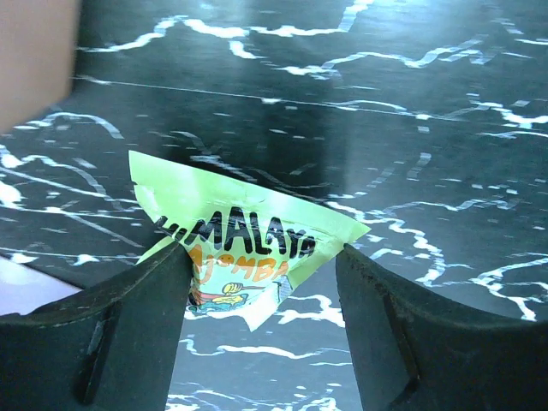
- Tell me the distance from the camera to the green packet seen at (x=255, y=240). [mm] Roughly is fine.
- 136 mm
